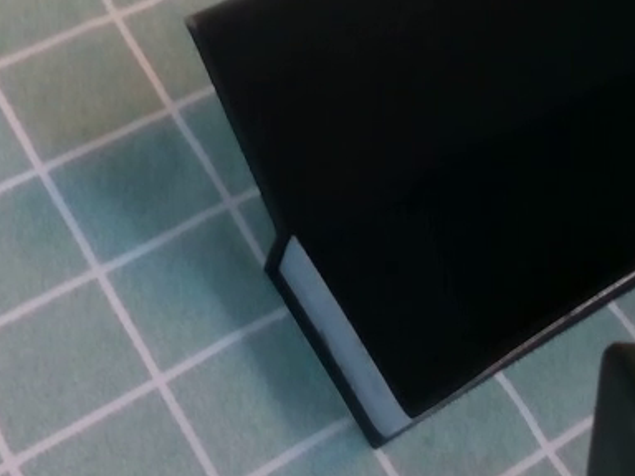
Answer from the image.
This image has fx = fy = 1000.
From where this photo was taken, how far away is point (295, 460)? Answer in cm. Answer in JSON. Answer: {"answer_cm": 30.4}
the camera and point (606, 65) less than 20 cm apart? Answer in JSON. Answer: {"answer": false}
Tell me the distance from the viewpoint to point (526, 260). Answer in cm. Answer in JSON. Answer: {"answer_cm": 29.0}
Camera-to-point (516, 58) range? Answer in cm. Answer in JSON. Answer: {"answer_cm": 29.9}
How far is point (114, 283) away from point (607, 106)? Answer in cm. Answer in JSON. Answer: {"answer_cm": 16.3}
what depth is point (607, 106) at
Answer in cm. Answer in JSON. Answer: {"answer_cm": 31.0}
